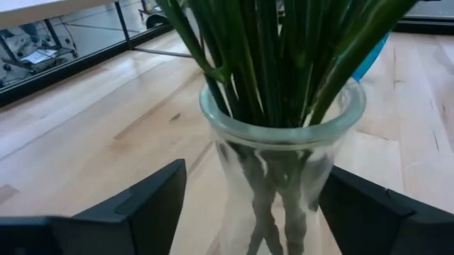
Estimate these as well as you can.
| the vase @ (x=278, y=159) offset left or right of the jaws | 0.005 meters to the right |
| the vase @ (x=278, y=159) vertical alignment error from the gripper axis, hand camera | 0.024 meters up |
